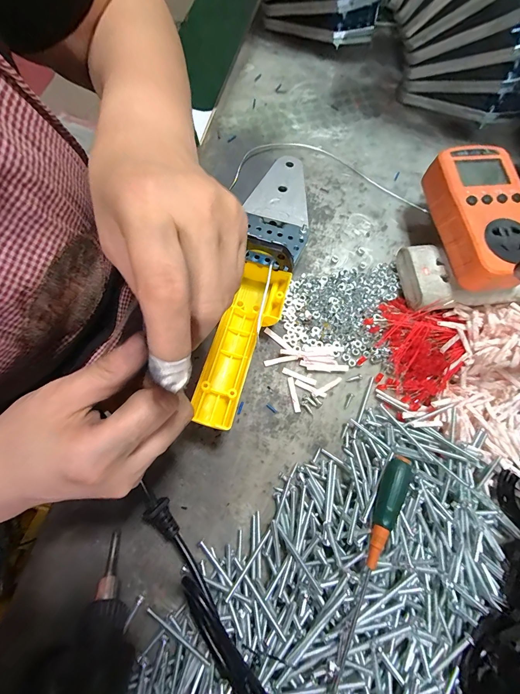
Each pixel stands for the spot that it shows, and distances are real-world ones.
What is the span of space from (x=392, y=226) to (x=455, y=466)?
0.234 meters

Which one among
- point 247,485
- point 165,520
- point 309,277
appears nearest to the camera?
point 165,520

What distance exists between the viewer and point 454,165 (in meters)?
0.255

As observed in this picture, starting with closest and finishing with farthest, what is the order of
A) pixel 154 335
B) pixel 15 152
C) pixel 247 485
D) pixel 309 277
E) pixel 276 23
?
pixel 154 335 < pixel 15 152 < pixel 247 485 < pixel 309 277 < pixel 276 23

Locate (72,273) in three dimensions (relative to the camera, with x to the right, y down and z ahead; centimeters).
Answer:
(-16.1, -6.3, 25.4)

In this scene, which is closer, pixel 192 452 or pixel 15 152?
pixel 15 152

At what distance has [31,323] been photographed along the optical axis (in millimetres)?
232

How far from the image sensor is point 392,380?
267 millimetres

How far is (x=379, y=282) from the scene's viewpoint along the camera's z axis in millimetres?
290

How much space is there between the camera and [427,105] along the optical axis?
1.112 feet

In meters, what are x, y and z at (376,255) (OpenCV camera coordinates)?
(0.119, -0.093, 0.301)

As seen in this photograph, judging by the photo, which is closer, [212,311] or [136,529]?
[212,311]

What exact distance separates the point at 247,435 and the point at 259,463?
2.5 cm

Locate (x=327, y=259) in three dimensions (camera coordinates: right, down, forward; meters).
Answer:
(0.068, -0.088, 0.298)

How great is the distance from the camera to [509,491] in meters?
0.247

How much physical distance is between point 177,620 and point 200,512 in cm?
7.1

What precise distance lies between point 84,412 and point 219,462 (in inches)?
4.88

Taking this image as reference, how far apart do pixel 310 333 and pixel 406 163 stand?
228 millimetres

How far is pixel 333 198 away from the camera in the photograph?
31.5 centimetres

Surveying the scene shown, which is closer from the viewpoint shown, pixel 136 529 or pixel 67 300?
pixel 136 529

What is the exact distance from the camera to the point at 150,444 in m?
0.157

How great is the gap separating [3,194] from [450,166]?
1.103 ft

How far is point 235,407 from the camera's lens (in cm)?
21.8
